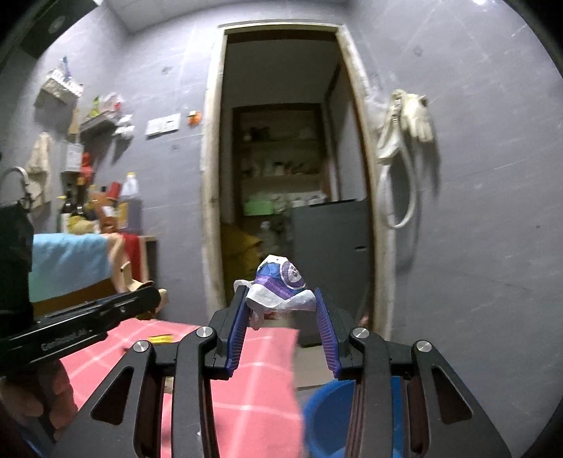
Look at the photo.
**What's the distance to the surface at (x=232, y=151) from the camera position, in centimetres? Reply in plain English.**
About 203 centimetres.

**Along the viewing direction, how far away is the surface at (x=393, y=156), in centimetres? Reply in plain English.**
Depth: 69 centimetres.

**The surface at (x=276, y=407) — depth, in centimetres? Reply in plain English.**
Somewhere near 22 centimetres.

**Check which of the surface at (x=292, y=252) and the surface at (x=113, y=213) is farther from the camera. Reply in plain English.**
My answer is the surface at (x=292, y=252).

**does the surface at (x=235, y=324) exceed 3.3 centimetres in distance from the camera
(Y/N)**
Y

